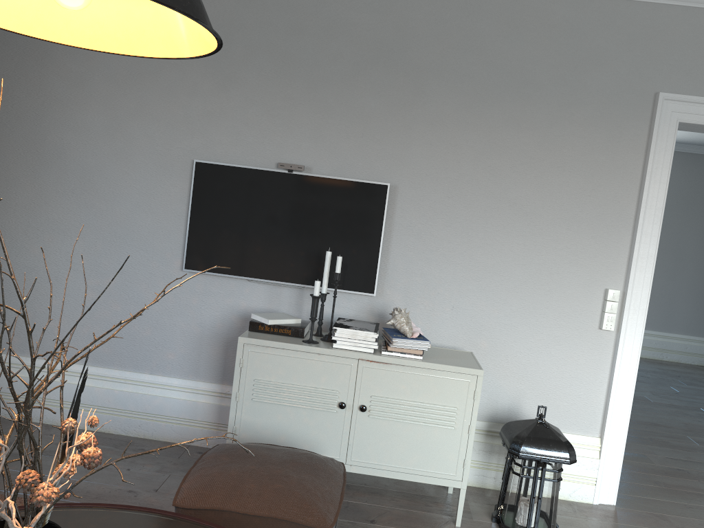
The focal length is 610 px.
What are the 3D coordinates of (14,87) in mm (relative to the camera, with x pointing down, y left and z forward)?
(-950, 1861, 3358)

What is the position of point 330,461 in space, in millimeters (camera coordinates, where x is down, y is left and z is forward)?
(795, 85, 2405)

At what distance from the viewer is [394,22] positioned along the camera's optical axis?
10.5ft

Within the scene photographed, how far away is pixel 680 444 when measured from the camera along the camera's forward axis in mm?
4495

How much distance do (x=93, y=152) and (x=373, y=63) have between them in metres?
1.61

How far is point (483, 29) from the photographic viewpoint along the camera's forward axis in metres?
3.18

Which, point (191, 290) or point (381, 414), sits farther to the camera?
point (191, 290)

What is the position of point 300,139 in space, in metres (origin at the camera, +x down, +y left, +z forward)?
(-0.65, 0.28, 3.28)

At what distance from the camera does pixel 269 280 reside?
3.31 metres

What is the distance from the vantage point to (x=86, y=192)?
3377mm

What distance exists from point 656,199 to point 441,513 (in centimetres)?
194

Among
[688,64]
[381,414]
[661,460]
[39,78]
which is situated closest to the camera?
[381,414]

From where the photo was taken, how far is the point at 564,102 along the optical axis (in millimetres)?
3188

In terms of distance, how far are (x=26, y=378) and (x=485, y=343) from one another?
257cm

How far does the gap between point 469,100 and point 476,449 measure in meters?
1.88

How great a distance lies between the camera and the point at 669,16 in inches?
123

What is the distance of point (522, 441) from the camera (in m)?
2.79

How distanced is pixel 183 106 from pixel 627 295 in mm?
2575

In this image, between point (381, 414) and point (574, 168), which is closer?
point (381, 414)

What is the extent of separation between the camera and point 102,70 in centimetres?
332

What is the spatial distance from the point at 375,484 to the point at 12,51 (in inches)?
121

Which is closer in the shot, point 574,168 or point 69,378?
point 574,168

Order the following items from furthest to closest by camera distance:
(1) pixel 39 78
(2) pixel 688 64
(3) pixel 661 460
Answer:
(3) pixel 661 460, (1) pixel 39 78, (2) pixel 688 64
